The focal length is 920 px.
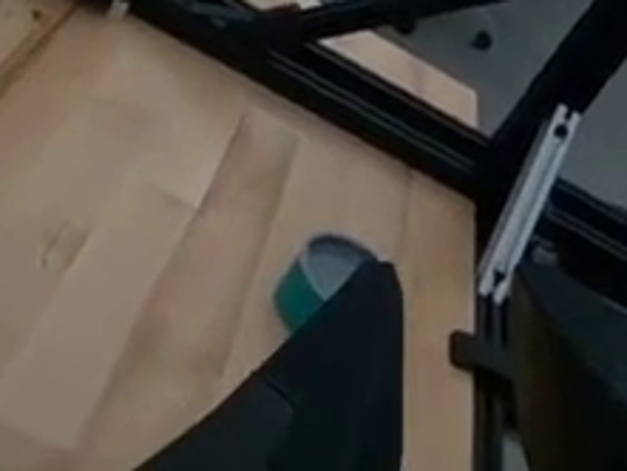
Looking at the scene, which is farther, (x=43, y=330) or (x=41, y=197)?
(x=41, y=197)

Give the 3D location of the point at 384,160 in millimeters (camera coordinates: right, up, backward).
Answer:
(55, 59, -706)

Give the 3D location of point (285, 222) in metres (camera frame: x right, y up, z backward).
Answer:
(-0.017, 0.009, -0.593)

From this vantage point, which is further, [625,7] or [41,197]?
[625,7]

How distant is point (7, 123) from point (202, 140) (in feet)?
0.421

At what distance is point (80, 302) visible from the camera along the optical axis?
470mm

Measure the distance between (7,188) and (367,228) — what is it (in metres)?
0.240

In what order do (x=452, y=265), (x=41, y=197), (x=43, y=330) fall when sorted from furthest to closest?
1. (x=452, y=265)
2. (x=41, y=197)
3. (x=43, y=330)

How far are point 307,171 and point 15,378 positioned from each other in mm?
278

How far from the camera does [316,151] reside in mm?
668

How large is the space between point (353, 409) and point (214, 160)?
0.539 meters

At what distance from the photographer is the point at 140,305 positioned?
0.488 metres

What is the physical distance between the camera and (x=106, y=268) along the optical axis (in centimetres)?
49.3

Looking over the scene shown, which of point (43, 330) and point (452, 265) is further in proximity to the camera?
point (452, 265)

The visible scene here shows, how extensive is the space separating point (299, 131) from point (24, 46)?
0.199 m

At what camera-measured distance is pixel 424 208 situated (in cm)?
68.6

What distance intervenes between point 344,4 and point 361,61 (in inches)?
4.73

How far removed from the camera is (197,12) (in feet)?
2.223

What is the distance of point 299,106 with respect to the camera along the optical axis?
2.301 feet

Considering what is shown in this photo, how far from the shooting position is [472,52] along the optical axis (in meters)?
3.191

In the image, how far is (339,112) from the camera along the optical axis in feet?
2.311

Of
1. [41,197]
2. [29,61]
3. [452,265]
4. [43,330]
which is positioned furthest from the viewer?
[452,265]

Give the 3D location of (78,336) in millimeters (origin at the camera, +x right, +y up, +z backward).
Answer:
(-112, -47, -455)
